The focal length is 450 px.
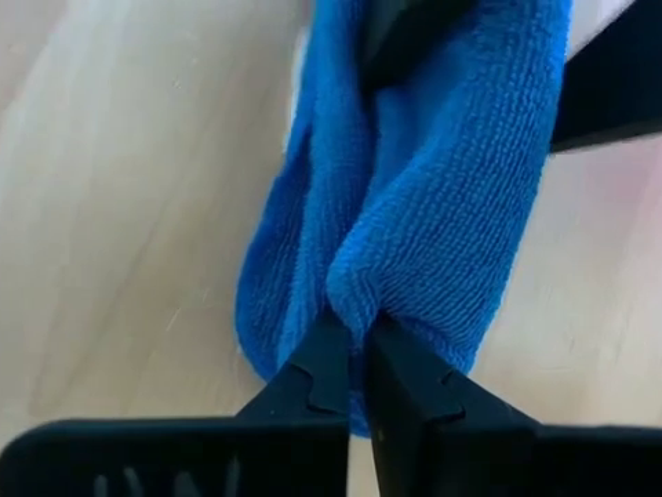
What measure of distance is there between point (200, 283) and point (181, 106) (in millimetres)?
37

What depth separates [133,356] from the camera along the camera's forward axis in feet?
0.294

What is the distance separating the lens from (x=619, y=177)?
14.9 cm

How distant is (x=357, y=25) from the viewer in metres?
0.103

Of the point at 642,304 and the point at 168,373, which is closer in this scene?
the point at 168,373

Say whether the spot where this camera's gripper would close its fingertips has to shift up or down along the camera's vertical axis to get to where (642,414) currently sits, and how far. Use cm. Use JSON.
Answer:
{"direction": "down", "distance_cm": 3.8}

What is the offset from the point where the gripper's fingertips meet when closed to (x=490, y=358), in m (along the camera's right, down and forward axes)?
(0.039, 0.011, 0.019)

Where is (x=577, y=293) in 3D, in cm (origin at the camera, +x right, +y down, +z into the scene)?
(7.7, 1.4, 14.2)

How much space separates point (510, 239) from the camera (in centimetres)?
9.9

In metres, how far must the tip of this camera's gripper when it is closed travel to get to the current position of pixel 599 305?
0.088

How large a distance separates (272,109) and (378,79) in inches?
1.01

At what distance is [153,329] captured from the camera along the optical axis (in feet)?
0.299

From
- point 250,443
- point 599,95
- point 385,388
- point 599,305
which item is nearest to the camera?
point 250,443

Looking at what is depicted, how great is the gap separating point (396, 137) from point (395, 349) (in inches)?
1.89

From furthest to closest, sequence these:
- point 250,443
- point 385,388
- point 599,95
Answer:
point 599,95, point 385,388, point 250,443

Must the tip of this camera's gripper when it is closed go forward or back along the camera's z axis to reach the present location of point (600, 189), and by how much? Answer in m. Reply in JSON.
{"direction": "forward", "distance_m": 0.036}

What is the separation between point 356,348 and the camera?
0.089 meters

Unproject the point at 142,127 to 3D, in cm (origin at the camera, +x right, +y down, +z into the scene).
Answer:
(-3.8, -2.5, 8.9)

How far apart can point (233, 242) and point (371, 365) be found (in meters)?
0.039

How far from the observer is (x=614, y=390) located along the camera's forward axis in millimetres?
151

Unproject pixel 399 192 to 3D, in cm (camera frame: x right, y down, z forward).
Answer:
(1.4, -1.1, 9.2)

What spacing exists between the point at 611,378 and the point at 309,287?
11.7cm

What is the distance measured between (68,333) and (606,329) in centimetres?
15.5

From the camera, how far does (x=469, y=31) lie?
92mm

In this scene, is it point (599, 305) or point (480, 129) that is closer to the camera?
point (480, 129)

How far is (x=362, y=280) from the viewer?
0.091m

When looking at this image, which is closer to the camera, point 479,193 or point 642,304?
point 479,193
